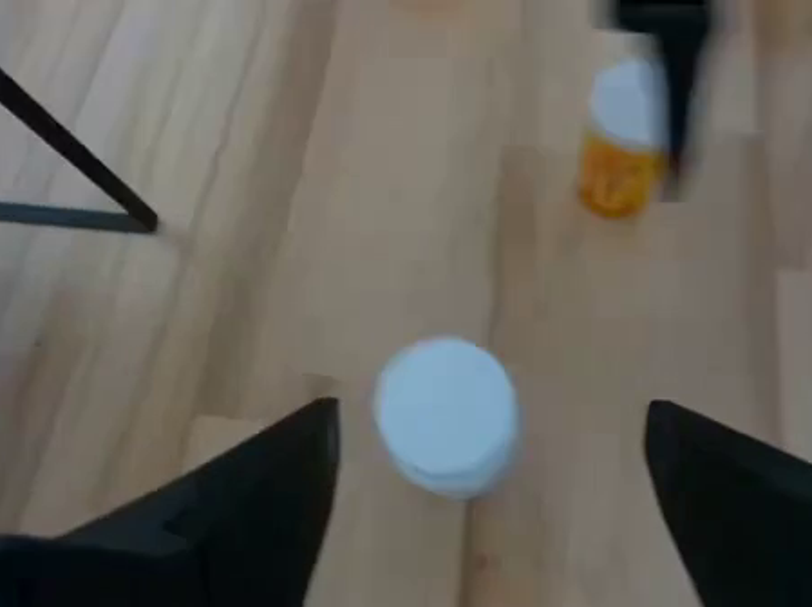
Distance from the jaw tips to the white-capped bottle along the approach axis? 66 millimeters
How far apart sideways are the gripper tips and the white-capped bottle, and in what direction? left by 12 millimeters
